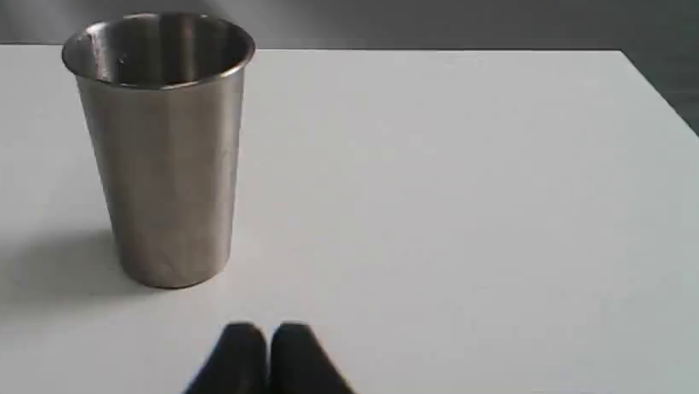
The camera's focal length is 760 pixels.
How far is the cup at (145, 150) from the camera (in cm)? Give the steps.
Physical size ≈ 13.8 cm
Edges: (131, 276), (162, 13)
Apparent size = √((162 − 131)² + (276 − 13)²) = 265 px
Distance = focal length × physical size / apparent size = 760 × 13.8 / 265 = 39.6 cm
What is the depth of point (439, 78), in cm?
65.2
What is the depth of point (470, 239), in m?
0.455
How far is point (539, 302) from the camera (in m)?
0.409
